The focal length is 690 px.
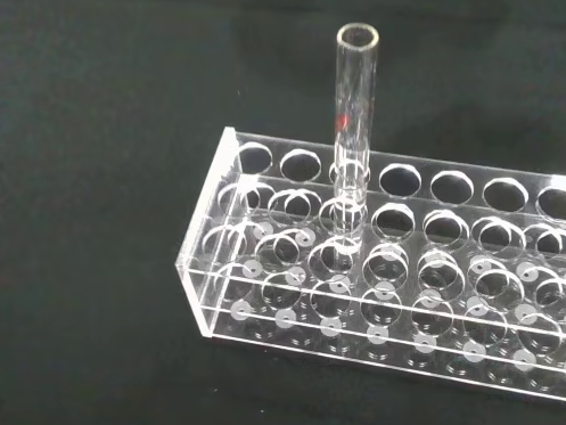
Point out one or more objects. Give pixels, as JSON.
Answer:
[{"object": "clear test tube", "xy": [351, 112]}]

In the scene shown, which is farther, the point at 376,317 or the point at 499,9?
the point at 499,9

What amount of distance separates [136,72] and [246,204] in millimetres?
180

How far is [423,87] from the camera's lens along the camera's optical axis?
449 mm

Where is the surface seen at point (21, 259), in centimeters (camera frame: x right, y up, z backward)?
(-14.4, -2.6, -39.3)

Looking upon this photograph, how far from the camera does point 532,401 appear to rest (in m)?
0.330

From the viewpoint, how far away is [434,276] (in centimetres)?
32.3

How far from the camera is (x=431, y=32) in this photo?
477 millimetres

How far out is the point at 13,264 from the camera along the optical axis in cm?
39.1

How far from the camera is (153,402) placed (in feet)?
1.121

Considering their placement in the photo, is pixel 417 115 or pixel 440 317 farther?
pixel 417 115

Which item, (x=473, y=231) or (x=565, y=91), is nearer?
(x=473, y=231)

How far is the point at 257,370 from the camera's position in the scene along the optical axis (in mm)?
347

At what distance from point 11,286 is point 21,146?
100mm

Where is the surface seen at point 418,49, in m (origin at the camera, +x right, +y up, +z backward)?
(0.092, 0.111, -0.468)

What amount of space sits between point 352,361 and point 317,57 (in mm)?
218

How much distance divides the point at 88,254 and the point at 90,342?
0.053 m

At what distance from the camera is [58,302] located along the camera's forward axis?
0.376 m
